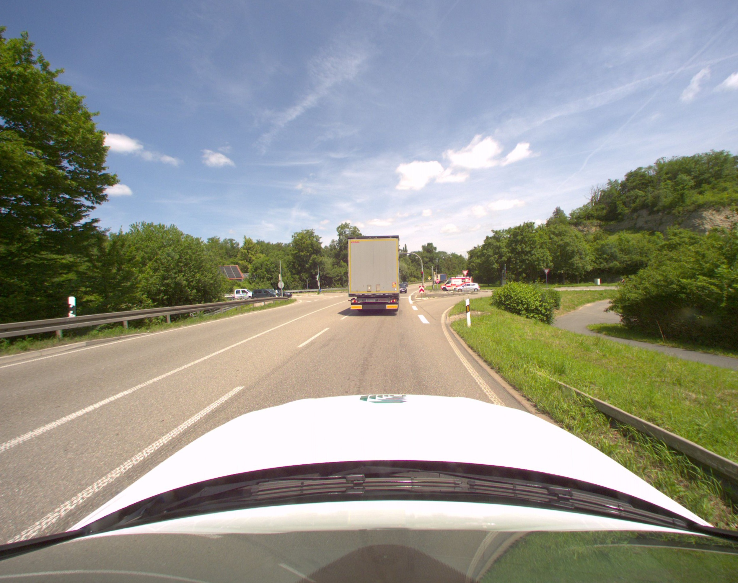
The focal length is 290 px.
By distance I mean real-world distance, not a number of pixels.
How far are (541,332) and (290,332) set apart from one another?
26.9ft

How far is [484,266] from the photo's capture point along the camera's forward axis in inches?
2456

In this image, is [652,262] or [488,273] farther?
[488,273]

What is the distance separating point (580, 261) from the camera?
53463 millimetres

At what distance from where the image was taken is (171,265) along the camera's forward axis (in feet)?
77.2

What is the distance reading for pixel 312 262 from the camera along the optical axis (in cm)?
6499

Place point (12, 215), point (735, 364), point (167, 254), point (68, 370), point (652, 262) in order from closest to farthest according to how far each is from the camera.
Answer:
point (68, 370) → point (735, 364) → point (12, 215) → point (652, 262) → point (167, 254)

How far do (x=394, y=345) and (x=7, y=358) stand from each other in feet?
27.5

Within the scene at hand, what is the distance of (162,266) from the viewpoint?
22065 millimetres

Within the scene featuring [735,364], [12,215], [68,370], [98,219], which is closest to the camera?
[68,370]

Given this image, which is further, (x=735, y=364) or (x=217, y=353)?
(x=735, y=364)

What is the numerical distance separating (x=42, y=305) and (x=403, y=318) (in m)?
12.9

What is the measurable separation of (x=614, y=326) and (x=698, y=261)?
280 inches

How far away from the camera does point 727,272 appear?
1036 cm

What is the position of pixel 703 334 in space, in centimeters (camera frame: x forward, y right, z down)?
(1106, 1345, 173)

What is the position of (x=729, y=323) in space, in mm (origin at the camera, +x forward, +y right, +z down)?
(10172, 13408, 1191)

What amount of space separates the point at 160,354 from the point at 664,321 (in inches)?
785

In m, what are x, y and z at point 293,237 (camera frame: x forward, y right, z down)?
(64.95, -16.98, -12.06)

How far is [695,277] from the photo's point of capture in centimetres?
1171

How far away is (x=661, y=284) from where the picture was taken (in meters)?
12.7

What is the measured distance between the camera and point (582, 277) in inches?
2663

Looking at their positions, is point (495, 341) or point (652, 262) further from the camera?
point (652, 262)

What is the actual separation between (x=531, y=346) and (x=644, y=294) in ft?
44.1
